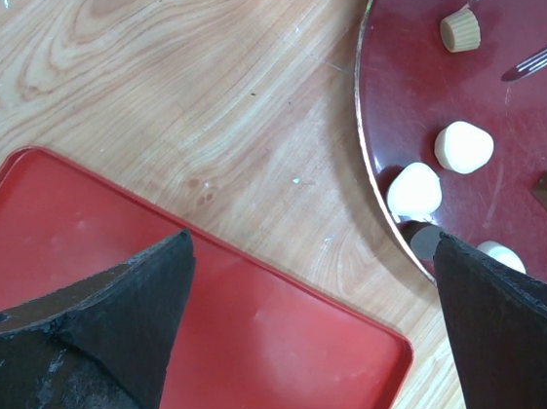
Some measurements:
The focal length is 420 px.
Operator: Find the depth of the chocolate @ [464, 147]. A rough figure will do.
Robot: around 0.25 m
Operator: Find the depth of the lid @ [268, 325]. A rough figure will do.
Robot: around 0.24 m
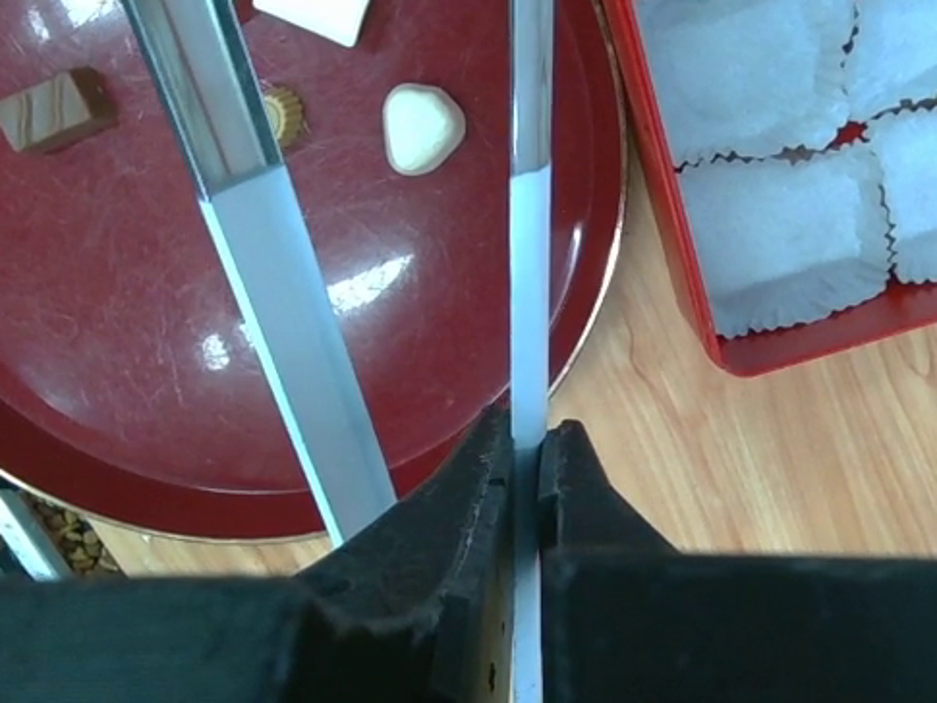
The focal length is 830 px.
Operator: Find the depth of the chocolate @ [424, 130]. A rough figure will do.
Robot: around 0.30 m
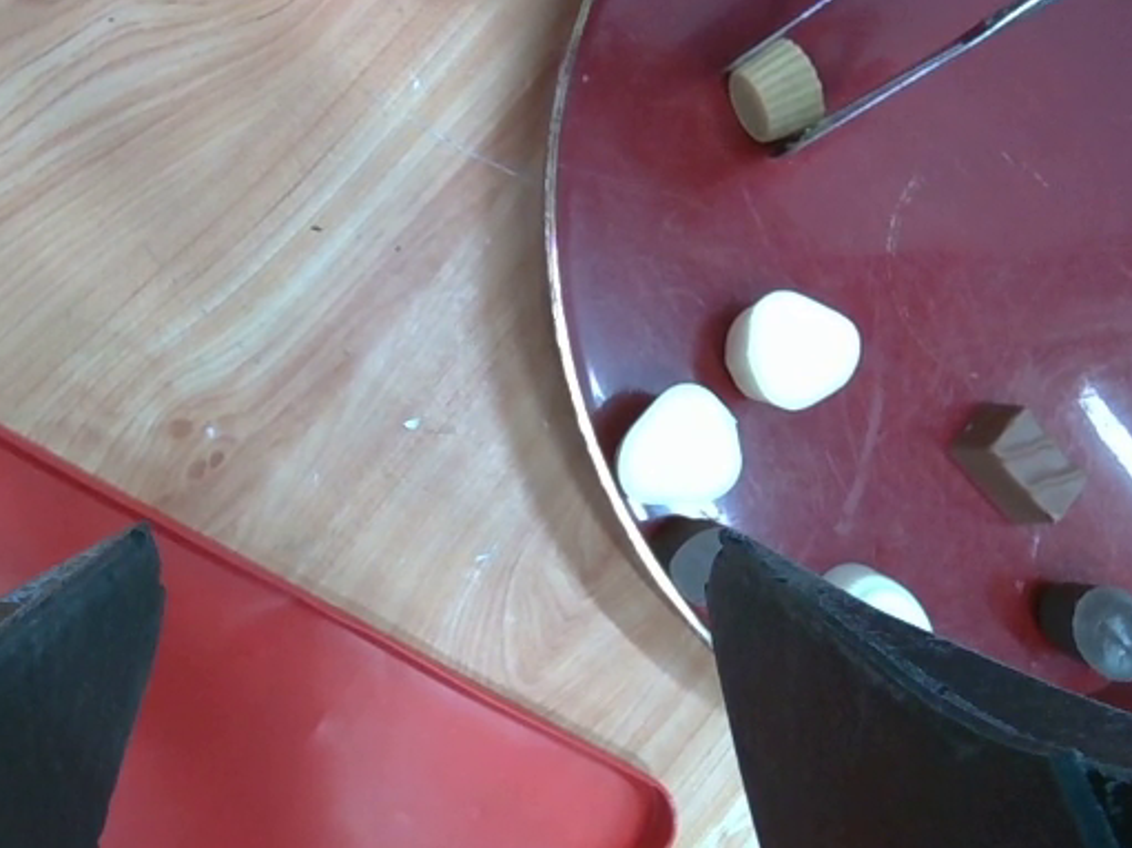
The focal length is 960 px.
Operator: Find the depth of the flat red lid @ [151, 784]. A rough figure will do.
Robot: around 0.23 m
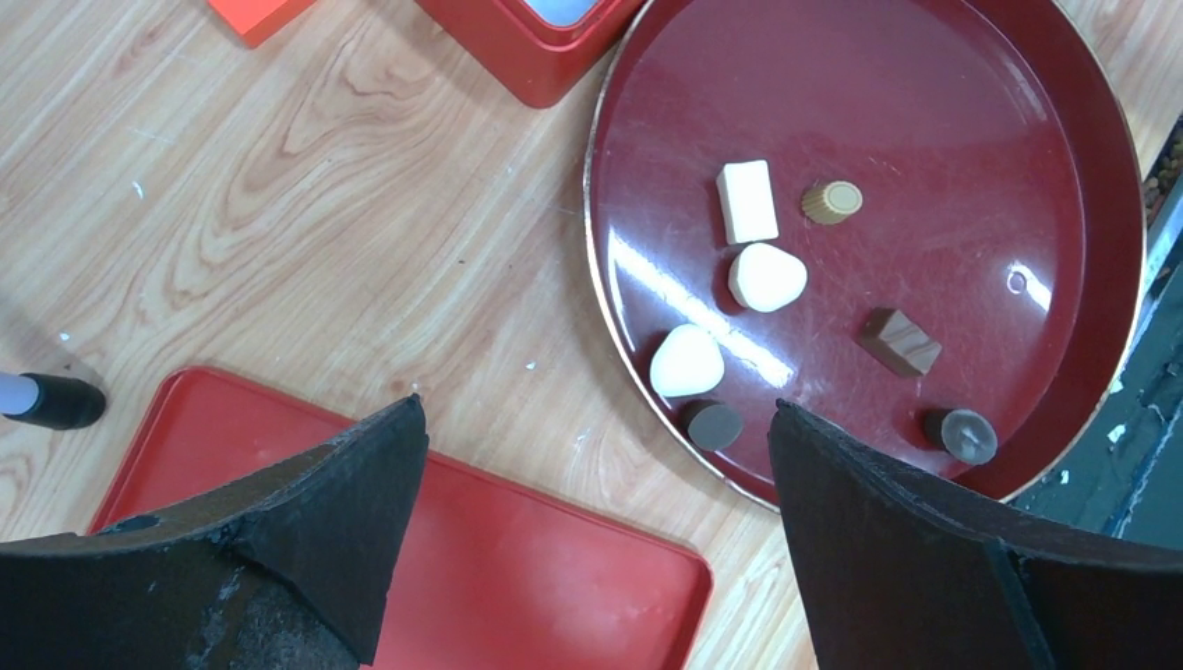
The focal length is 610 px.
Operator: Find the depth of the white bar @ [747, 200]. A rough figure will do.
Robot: around 0.28 m
